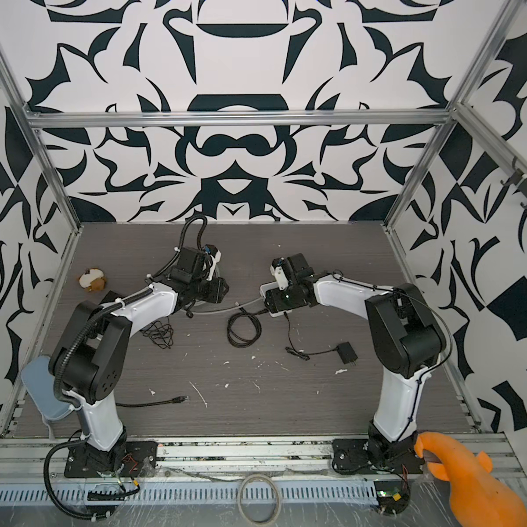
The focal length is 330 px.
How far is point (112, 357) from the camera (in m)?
0.484
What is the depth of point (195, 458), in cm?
76.7
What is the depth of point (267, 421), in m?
0.814
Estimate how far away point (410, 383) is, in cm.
56.0
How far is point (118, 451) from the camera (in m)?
0.655
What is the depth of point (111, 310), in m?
0.530
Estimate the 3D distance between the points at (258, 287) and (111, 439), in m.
0.575
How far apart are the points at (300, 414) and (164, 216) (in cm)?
81.6
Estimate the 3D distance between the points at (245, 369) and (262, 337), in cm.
10.9
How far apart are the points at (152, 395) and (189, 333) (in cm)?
18.9
